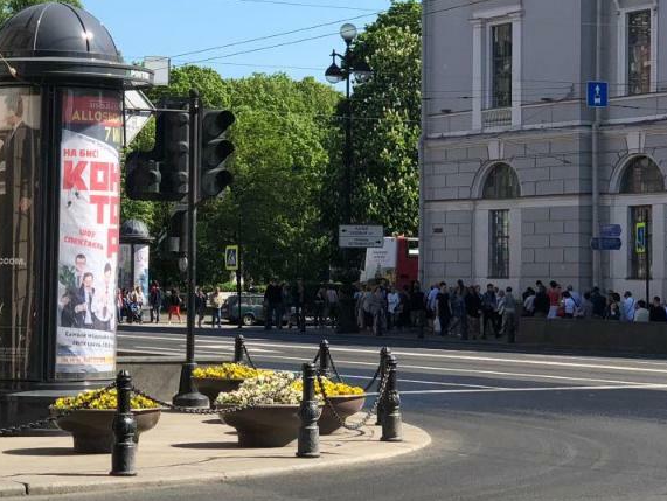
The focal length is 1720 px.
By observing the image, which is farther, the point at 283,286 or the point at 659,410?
the point at 283,286

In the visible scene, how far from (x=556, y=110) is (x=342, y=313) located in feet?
31.6

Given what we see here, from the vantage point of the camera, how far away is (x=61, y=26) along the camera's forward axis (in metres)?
19.4

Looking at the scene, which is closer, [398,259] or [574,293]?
[574,293]

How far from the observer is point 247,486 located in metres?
15.4

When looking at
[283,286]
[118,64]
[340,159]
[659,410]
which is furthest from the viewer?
[340,159]

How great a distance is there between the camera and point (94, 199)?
1940cm

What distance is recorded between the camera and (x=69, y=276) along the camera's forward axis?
19244 mm

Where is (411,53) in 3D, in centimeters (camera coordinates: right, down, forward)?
(360, -907, 7937)

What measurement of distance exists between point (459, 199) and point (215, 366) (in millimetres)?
35533

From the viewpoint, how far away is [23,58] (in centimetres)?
1911

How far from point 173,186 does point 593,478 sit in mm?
6973

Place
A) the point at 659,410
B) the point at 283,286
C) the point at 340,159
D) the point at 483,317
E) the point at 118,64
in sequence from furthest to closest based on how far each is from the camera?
the point at 340,159 > the point at 283,286 > the point at 483,317 > the point at 659,410 > the point at 118,64

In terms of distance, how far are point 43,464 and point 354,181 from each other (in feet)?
201

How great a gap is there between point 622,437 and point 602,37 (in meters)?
34.9

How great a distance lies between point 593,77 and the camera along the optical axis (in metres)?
53.7

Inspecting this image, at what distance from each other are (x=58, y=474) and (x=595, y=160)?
39.3 metres

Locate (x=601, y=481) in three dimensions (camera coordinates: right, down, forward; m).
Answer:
(2.38, 2.06, 15.81)

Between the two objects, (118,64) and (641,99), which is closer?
(118,64)

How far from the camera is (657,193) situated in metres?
51.8

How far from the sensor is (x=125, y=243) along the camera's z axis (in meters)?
63.2

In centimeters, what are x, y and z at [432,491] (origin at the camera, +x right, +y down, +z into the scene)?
(84, 205, 1502)

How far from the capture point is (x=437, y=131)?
5934cm
